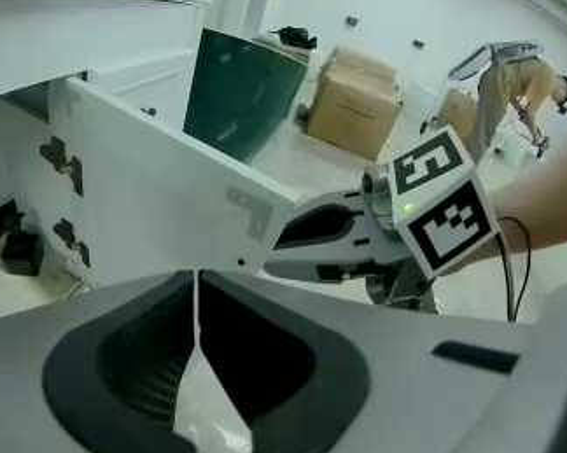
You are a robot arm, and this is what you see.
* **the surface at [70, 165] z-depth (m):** 0.270
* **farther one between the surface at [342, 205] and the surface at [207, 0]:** surface at [207, 0]
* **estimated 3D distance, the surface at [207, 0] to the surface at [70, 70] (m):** 0.378
